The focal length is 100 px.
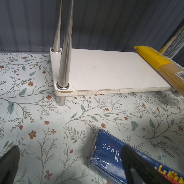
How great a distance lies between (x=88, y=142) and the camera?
0.777 feet

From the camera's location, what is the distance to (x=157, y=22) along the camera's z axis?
612 millimetres

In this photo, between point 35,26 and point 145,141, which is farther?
point 35,26

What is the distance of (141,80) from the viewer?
353 millimetres

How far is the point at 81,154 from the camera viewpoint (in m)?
0.215

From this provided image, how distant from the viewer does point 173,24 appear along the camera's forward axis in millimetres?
667

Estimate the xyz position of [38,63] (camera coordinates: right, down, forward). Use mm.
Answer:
(-203, -100, 358)

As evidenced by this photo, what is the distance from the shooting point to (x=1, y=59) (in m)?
0.314

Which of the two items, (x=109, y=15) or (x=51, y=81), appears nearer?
(x=51, y=81)

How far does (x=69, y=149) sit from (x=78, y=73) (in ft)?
0.580

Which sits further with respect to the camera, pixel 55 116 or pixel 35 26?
pixel 35 26

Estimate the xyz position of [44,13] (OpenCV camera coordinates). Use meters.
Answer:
(-0.183, -0.280, 0.362)

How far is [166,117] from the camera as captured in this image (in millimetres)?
376

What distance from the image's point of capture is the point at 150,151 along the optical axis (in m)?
0.276

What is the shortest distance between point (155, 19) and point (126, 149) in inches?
27.11

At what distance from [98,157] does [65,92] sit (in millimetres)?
136

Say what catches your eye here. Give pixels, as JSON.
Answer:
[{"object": "yellow-clear bag", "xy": [178, 77]}]

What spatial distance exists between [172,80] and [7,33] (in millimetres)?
599
